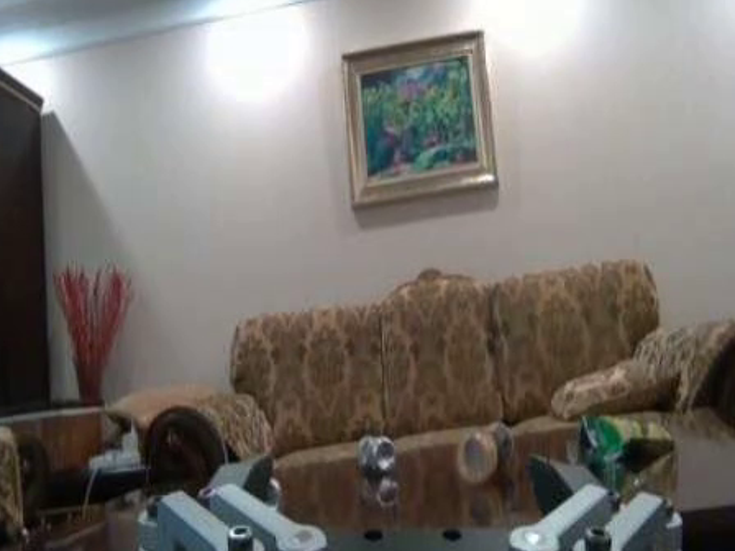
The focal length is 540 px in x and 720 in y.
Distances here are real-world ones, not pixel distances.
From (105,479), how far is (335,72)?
194.0 centimetres

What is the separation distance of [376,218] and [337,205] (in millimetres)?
226

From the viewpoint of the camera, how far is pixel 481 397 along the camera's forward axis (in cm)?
240.2

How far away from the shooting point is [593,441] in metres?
0.885

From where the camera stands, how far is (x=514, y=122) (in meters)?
2.899

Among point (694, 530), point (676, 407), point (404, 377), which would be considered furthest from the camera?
point (404, 377)

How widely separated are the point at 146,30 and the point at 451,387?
2350mm

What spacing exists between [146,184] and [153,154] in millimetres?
134

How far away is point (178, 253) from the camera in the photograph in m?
3.006

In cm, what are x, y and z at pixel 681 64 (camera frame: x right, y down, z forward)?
(168.2, -84.5, 283.6)

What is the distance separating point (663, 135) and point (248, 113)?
2.266m

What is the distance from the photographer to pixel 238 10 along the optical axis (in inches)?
122.78

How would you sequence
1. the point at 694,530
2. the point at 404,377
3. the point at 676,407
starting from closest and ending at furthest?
1. the point at 694,530
2. the point at 676,407
3. the point at 404,377

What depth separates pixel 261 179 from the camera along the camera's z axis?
9.864 ft

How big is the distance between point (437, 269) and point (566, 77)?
1055mm

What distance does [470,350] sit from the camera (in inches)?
97.39

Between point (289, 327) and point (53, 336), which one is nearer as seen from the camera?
point (289, 327)

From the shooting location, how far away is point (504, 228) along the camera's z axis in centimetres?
285.0

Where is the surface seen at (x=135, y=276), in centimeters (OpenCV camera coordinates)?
(-131.1, 0.5, 301.4)

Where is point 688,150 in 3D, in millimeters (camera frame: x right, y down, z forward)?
(1695, -496, 2791)

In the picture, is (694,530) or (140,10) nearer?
(694,530)

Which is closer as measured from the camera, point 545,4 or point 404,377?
point 404,377

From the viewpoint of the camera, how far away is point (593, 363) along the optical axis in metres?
2.353
